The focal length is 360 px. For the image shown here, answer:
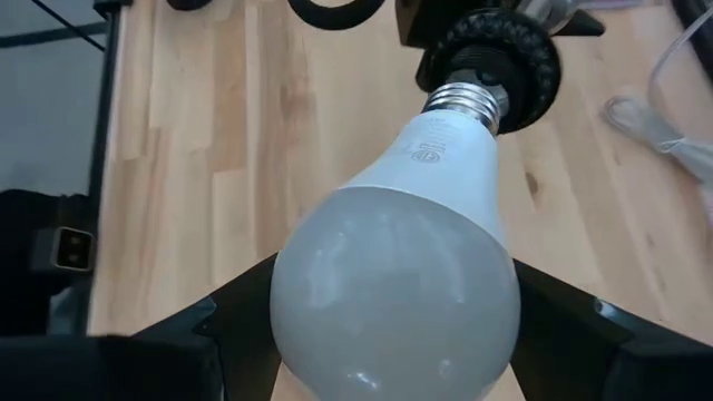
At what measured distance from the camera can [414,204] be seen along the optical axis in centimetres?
7.7

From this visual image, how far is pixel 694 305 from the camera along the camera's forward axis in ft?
1.11

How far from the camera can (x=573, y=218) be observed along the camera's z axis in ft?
1.22

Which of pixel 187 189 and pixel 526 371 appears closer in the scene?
pixel 526 371

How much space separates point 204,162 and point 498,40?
36.5cm

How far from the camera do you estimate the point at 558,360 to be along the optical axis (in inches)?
2.86

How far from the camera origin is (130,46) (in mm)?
497

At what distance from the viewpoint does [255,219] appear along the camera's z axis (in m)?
0.40

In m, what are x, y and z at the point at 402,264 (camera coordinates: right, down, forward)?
(0.009, 0.013, 0.072)

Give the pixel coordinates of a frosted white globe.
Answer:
(397,295)

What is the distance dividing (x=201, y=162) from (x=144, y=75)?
164mm

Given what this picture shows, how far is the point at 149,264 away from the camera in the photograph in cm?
39.9

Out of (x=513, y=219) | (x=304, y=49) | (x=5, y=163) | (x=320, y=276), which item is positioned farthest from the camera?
(x=5, y=163)

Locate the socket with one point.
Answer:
(489, 56)

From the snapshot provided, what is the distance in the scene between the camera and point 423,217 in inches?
2.97

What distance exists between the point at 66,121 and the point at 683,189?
6.361 ft

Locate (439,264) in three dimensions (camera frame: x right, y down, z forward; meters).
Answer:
(0.016, 0.013, 0.072)

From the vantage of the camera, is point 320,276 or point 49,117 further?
point 49,117

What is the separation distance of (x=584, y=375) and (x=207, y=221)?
1.324ft
